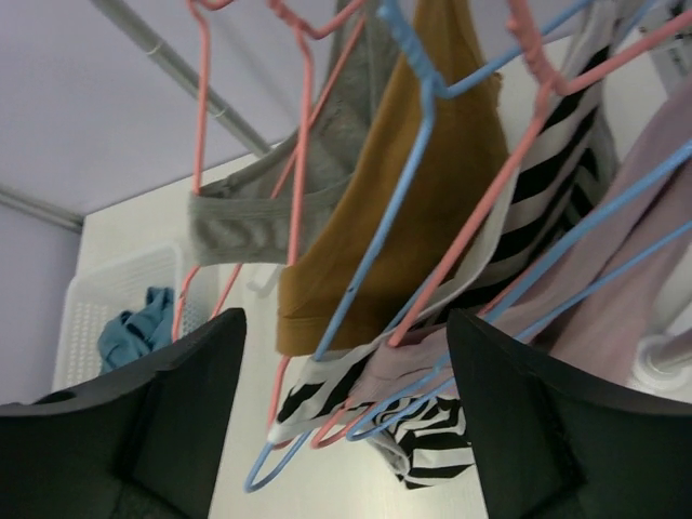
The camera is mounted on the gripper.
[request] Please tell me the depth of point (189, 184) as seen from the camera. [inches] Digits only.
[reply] 33.6
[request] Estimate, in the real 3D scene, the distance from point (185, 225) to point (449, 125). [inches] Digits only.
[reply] 25.1
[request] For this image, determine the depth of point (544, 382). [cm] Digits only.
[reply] 8.2
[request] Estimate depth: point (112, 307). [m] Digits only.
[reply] 0.786
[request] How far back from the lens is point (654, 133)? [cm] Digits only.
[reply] 17.0
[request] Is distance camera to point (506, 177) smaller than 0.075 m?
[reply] no
